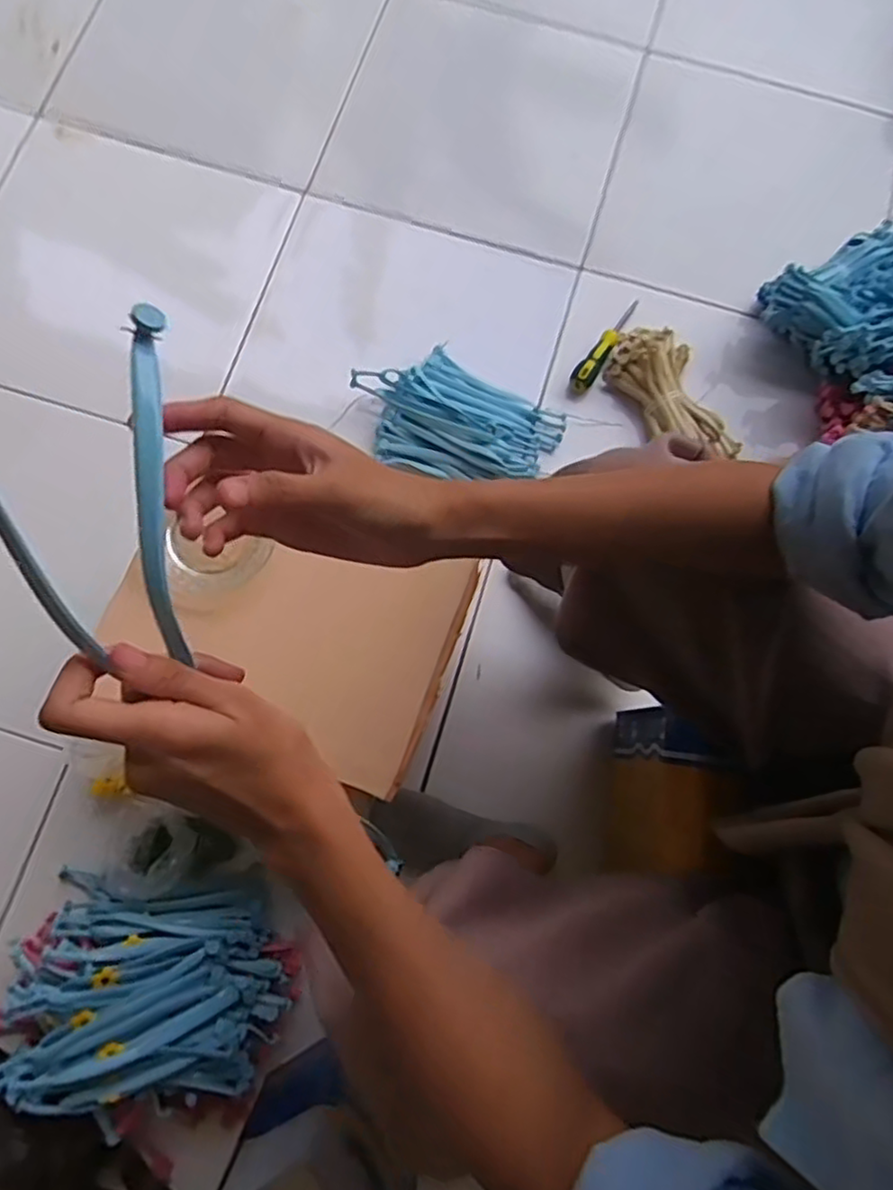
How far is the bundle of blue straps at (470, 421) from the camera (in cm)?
87.9
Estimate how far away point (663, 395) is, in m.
0.85
